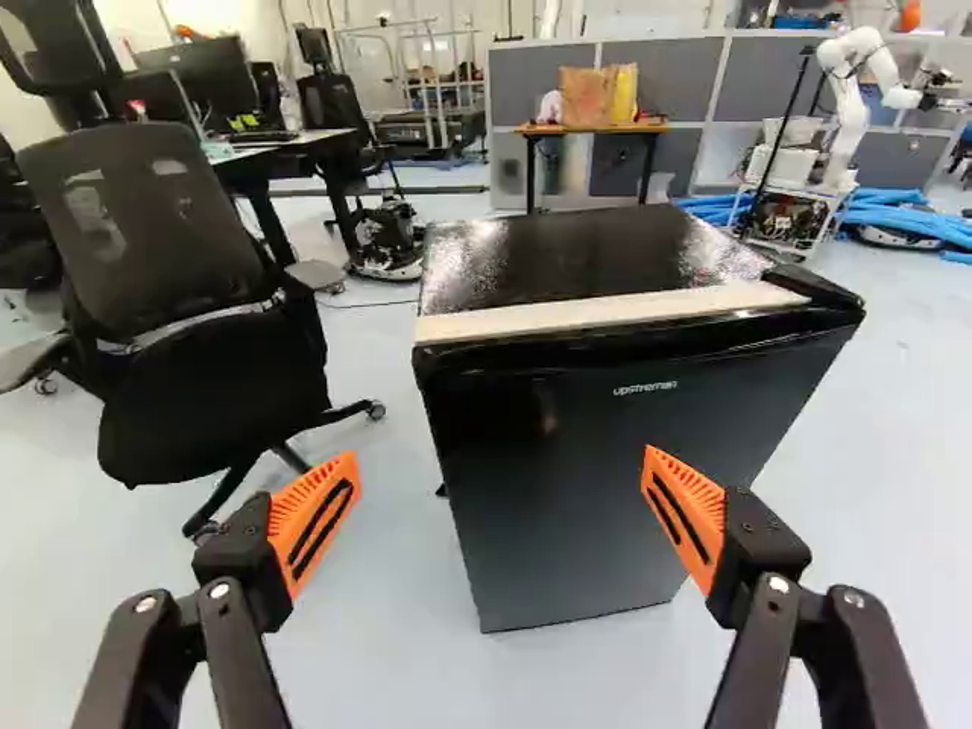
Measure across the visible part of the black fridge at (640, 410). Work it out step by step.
Physical size ≈ 45.0 cm
Edge pixels: (432, 430), (811, 394)
Size in the image = √((811 - 432)² + (430 - 394)²) = 381 px
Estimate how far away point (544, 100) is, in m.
2.42
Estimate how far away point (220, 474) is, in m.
1.26
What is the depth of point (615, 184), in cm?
299.9
